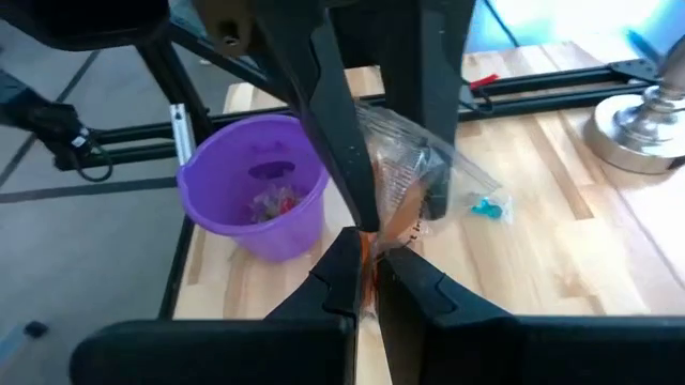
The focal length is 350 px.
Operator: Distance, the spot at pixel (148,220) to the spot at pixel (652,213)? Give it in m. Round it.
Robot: ~1.76 meters
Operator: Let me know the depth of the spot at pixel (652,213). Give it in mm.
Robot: ~434 millimeters
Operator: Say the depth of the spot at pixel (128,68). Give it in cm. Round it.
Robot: ~262 centimeters
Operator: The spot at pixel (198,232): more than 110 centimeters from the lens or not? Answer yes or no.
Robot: no
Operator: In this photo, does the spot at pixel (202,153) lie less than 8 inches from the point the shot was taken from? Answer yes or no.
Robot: no
